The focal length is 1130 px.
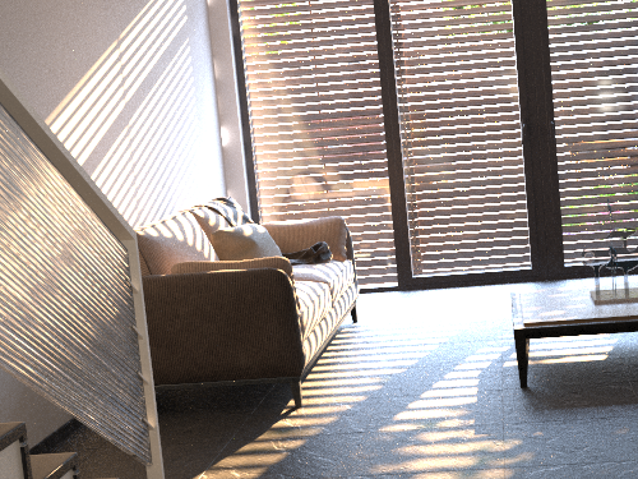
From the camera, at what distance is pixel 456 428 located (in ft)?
15.8

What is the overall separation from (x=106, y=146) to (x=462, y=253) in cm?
344

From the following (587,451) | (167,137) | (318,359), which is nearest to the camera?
(587,451)

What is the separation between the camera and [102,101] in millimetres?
6243

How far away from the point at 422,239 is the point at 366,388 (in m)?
3.25

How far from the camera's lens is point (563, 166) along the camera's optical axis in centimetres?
857

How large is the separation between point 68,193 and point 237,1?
589 cm

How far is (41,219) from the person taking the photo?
294cm

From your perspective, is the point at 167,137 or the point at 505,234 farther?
the point at 505,234

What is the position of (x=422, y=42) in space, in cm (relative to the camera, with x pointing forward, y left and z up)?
(863, -80, 150)

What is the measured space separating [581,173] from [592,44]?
0.98m

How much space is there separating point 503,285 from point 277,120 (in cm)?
217

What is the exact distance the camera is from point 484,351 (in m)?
6.28

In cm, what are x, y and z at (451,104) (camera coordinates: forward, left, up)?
(865, -102, 104)

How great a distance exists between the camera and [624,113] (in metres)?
8.45

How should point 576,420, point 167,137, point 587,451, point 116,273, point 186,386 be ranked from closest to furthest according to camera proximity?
point 116,273 < point 587,451 < point 576,420 < point 186,386 < point 167,137

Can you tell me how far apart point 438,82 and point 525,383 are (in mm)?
3773

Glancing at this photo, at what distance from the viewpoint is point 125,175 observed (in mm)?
6517

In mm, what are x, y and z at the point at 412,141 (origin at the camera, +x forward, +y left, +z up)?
(8726, -728, 760)

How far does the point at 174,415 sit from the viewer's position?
5563 mm

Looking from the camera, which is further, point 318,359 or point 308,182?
point 308,182

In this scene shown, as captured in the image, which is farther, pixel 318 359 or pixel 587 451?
pixel 318 359

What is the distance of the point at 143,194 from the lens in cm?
680
